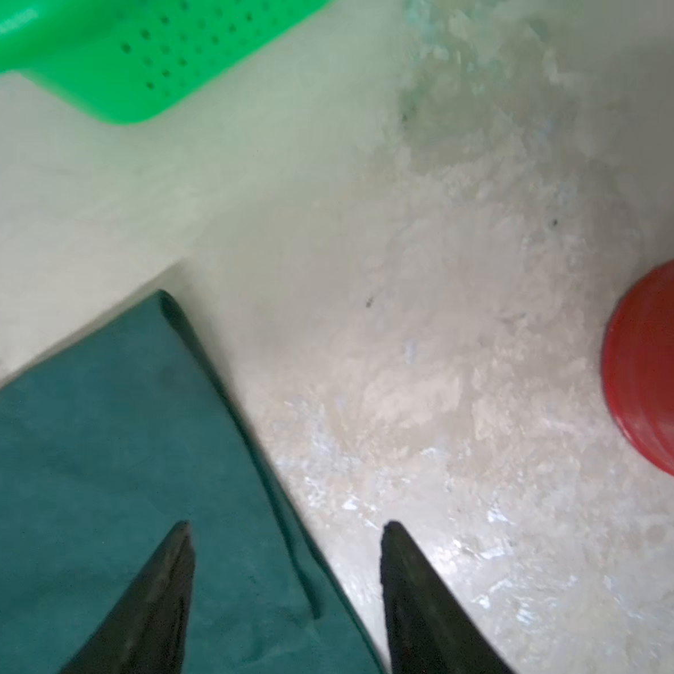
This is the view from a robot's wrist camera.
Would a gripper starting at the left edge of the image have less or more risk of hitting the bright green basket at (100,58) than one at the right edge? More
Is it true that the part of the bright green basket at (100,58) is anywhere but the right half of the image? Yes
